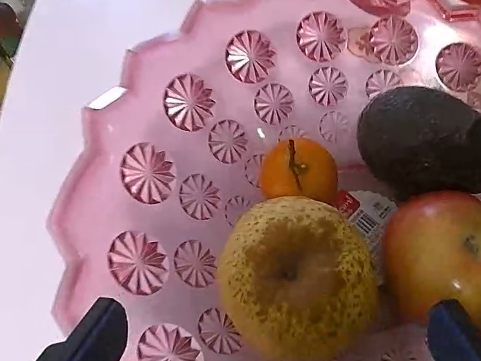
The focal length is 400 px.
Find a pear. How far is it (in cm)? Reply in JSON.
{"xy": [298, 278], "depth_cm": 14.5}
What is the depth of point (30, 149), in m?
0.236
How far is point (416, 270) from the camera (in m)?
0.151
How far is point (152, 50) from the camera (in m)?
0.181
